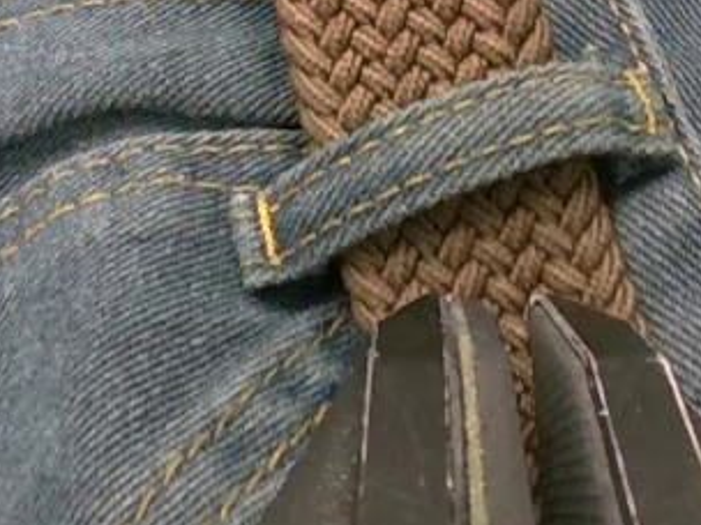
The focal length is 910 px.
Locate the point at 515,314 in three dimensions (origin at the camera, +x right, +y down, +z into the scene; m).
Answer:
(0.017, 0.005, 0.093)

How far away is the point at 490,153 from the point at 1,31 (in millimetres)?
68

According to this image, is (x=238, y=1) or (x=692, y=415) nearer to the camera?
(x=692, y=415)

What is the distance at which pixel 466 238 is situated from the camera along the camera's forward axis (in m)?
0.096

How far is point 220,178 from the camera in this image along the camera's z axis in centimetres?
11.3

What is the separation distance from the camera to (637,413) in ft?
0.223

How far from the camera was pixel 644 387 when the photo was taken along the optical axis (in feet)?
0.231

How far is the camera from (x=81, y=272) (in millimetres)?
107

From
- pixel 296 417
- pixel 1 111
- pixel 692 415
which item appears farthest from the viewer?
pixel 1 111

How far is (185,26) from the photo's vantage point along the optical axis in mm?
122

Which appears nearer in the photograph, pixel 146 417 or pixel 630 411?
pixel 630 411

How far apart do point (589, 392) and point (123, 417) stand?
5.1 centimetres

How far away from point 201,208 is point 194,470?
0.107 ft

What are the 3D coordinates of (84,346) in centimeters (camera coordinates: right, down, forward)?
(-2.9, 0.9, 10.3)

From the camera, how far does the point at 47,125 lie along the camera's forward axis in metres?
0.118

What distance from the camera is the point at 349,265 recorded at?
0.101 m

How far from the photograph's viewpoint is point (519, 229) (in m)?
0.096

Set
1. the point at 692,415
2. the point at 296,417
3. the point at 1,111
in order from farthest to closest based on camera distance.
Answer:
1. the point at 1,111
2. the point at 296,417
3. the point at 692,415

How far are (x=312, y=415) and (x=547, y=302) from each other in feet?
0.088

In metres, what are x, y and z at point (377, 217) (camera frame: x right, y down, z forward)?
(0.003, -0.005, 0.096)

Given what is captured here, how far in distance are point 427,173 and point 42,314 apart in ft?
0.154
